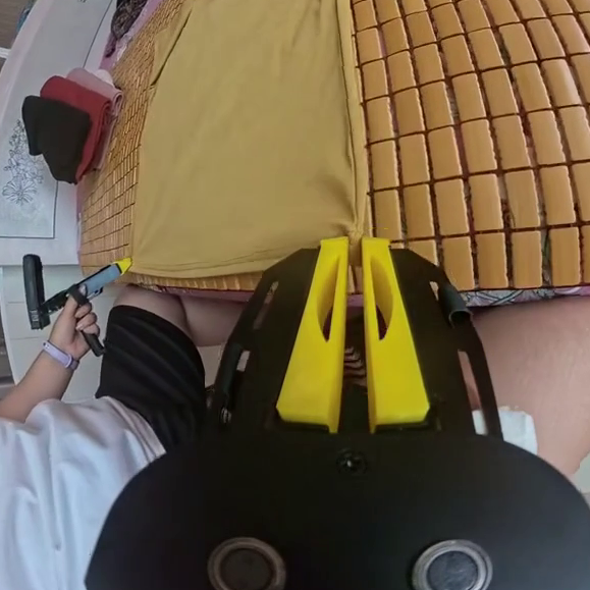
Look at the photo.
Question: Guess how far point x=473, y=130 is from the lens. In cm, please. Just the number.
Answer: 12.9

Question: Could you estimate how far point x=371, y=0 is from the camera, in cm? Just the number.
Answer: 14.7

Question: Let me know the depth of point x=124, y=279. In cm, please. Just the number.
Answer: 53.7

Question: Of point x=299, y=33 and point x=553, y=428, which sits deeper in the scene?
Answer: point x=299, y=33

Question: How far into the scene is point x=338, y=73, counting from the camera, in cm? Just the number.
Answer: 18.0

